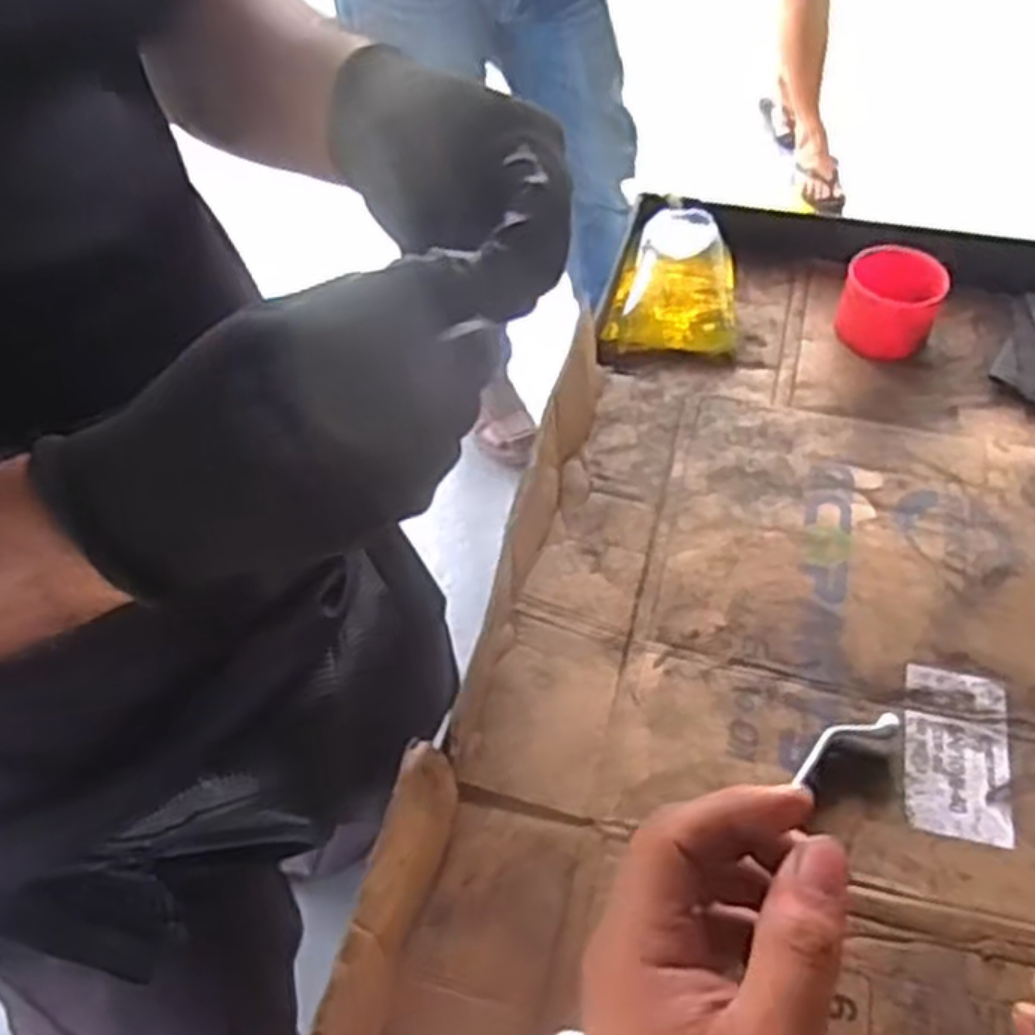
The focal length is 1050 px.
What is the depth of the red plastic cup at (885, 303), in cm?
73.2
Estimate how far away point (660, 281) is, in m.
0.745
